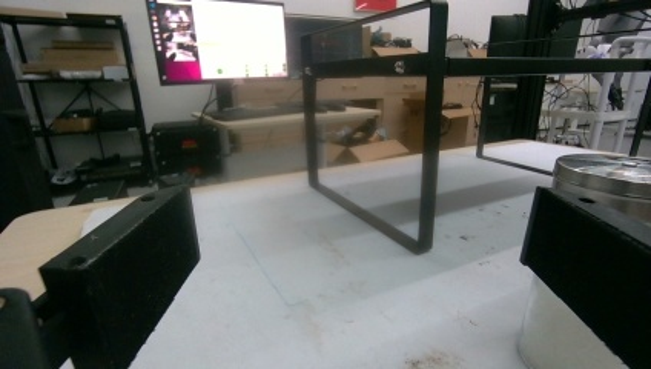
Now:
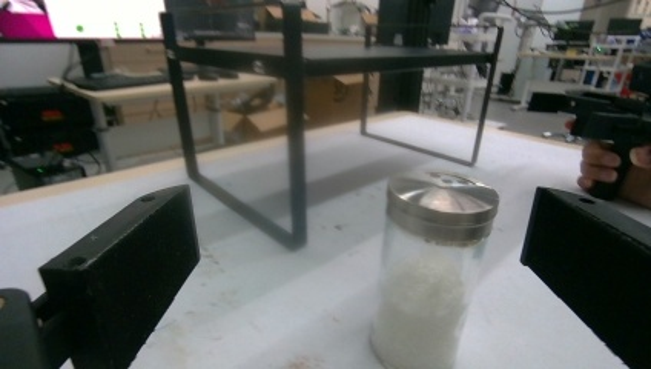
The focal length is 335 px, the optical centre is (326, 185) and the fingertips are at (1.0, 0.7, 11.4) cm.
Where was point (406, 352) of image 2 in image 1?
[573, 363]
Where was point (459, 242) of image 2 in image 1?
out of view
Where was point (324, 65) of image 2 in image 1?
[464, 66]
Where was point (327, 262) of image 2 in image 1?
[456, 268]
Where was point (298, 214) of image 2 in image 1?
[427, 219]
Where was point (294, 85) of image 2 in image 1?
[434, 84]
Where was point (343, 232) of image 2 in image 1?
[470, 243]
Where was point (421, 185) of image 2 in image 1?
[598, 163]
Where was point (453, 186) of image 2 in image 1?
[640, 166]
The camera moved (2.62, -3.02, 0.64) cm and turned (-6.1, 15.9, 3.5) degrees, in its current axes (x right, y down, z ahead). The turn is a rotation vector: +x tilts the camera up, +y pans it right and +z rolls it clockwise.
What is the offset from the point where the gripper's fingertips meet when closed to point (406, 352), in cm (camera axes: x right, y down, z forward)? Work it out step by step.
Same point in image 1: (573, 363)
Lens distortion: small
With the camera's turn undone = (573, 363) rotated by (6.1, -15.9, -3.5) degrees = (452, 289)
Disparity in y = 289 − 352 = -63 px
Pixels from centre = 289 − 185 = 104 px
Depth = (focal length × move down − pixels from centre × move ahead) ÷ disparity = (335 × (-3.02) − 104 × 0.64) ÷ (-63) = (-1011.7 − 66.56) ÷ (-63) = -1078.26 ÷ (-63) = 17.1 cm
Right of the camera = (x − centre x) × depth ÷ focal length = (406 − 326) × 17.1 ÷ 335 = 4.1 cm
Down from the camera = (y − centre y) × depth ÷ focal length = (352 − 185) × 17.1 ÷ 335 = 8.5 cm
Offset = (right, down, depth) − fingertips = (4.1, 8.5, 17.1) − (1.0, 0.7, 11.4) = (3.1, 7.8, 5.7) cm
Is that point where the fingertips would close? no
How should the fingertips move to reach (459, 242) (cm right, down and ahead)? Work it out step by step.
Same point in image 1: out of view, so can't triangulate
Depth ≈ 13.7 cm
Right of the camera = (x − centre x) × depth ÷ focal length = (459 − 326) × 13.7 ÷ 335 = 5.4 cm
Down from the camera = (y − centre y) × depth ÷ focal length = (242 − 185) × 13.7 ÷ 335 = 2.3 cm
Offset = (right, down, depth) − fingertips = (5.4, 2.3, 13.7) − (1.0, 0.7, 11.4) = (4.4, 1.6, 2.3) cm
Is that point where the fingertips would close? no
